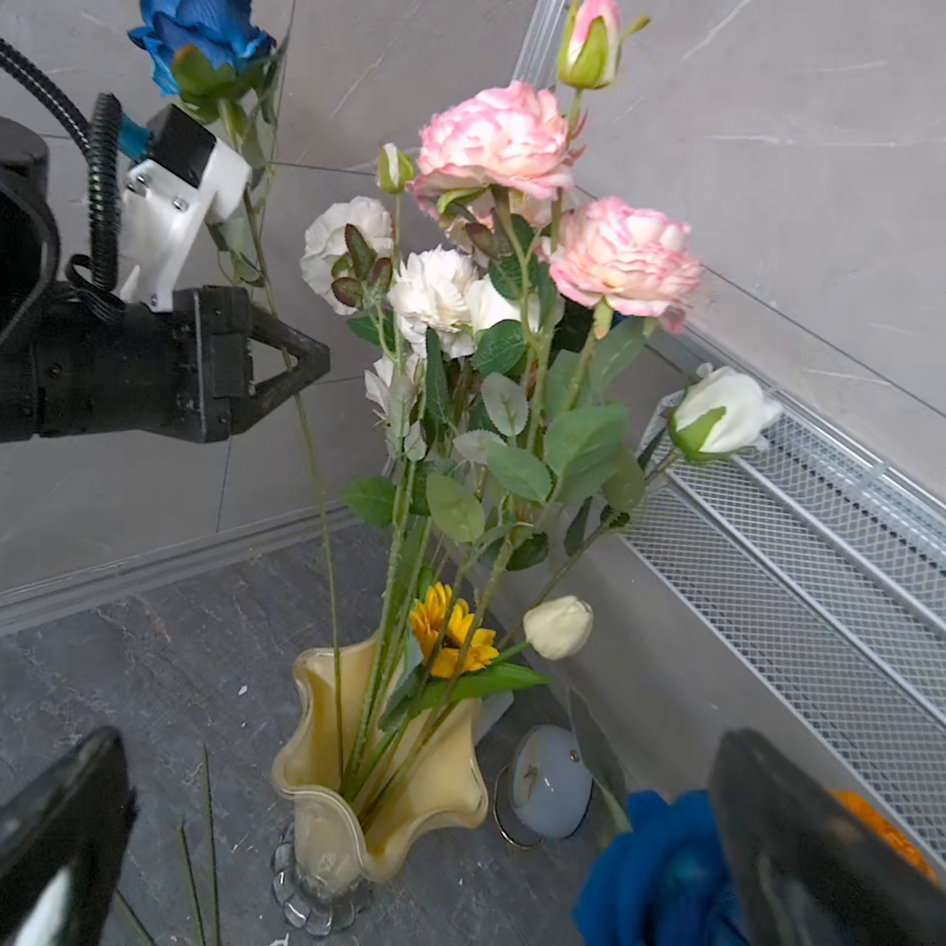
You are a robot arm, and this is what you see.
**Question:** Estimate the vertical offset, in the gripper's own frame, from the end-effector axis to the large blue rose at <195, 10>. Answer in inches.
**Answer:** You'd move 4.8 inches up.

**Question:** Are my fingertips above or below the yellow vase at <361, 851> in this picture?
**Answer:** In the picture, the fingertips are above the yellow vase at <361, 851>.

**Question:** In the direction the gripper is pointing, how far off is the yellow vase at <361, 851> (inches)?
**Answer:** About 5.4 inches, forward only.

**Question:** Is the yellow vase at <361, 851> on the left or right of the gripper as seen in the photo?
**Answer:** Hmm, left.

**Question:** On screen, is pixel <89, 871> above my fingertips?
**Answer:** No.

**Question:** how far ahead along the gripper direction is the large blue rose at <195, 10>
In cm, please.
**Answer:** Still 26.2 centimetres.

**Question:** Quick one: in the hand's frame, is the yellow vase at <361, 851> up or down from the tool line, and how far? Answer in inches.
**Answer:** The gripper should go 10.6 inches down.

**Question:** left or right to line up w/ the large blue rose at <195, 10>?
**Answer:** Left for the large blue rose at <195, 10>.

